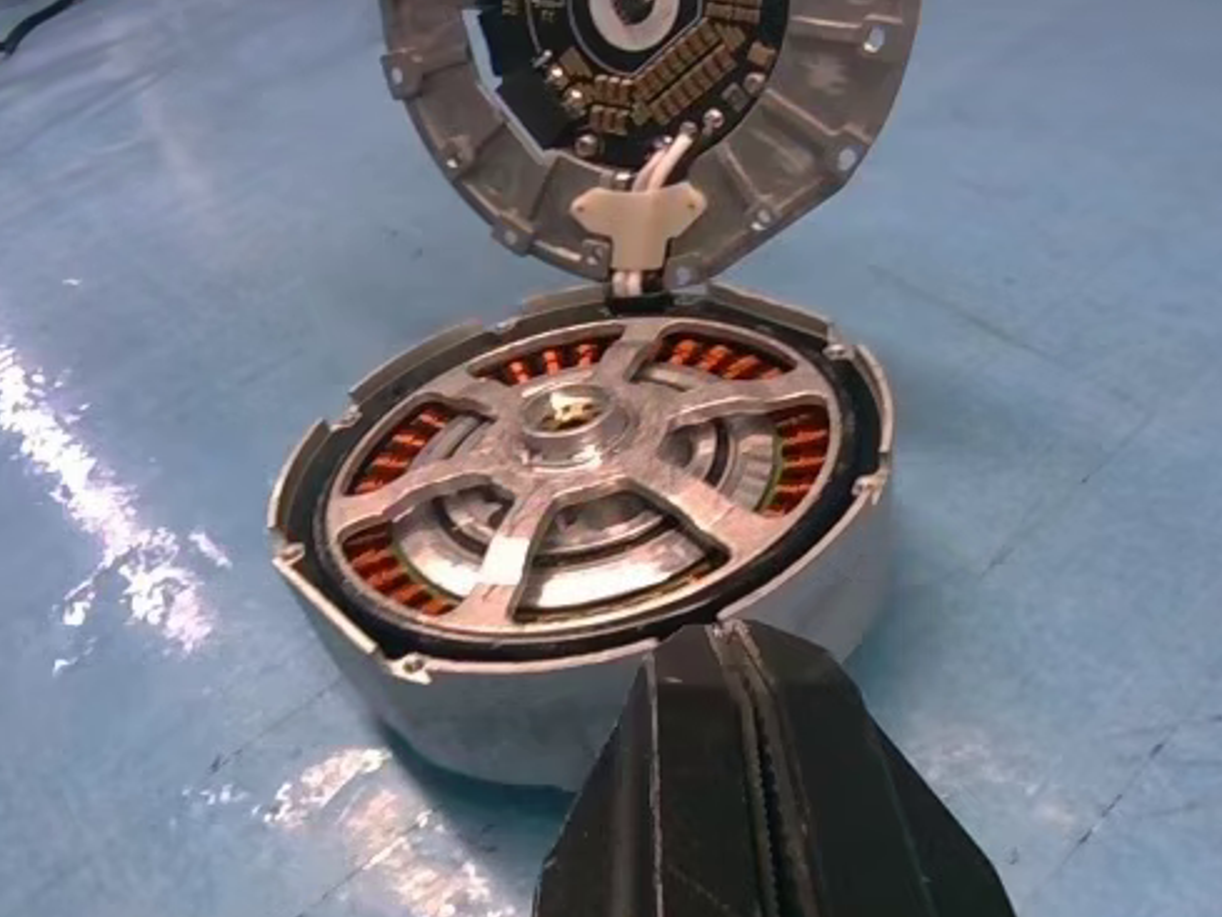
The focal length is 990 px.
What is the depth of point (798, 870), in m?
0.065
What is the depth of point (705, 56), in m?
0.169
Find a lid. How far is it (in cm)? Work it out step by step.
Position in the image: (730, 63)
Edges: (413, 116), (885, 116)
Apparent size = 885 - 413 = 472 px
True size ≈ 8.6 cm
Distance = focal length * true size / apparent size = 990 * 8.6 / 472 = 18.0 cm
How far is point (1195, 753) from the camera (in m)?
0.131
